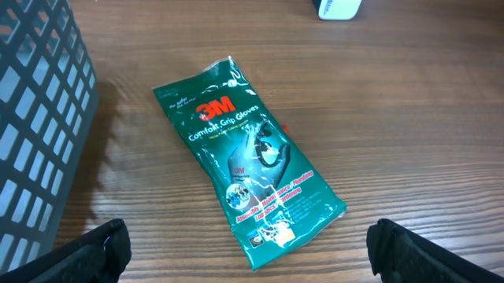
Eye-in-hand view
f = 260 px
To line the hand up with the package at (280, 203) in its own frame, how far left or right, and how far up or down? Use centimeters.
Aligning the claw with the package at (280, 203) in the gripper's frame takes 3.5 cm to the right and 13.4 cm down.

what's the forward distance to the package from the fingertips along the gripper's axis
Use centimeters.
The approach depth from the fingertips to the package is about 17.8 cm.

